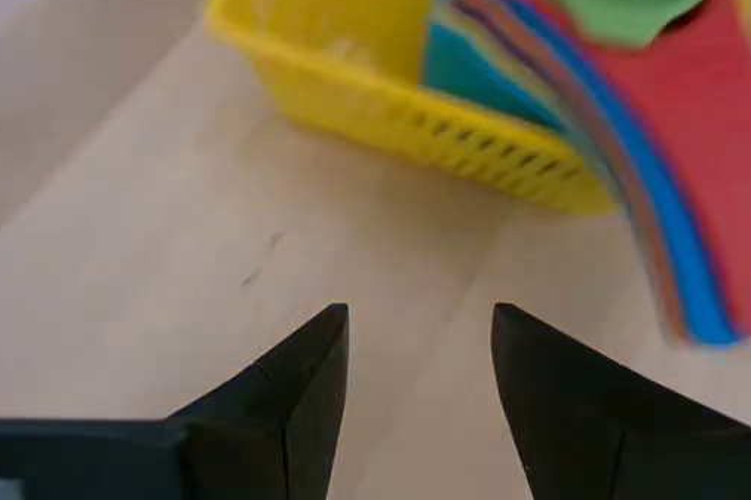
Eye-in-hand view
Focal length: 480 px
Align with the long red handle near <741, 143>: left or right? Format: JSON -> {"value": "right"}
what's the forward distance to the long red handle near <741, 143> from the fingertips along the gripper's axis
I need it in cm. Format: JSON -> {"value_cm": 3.0}
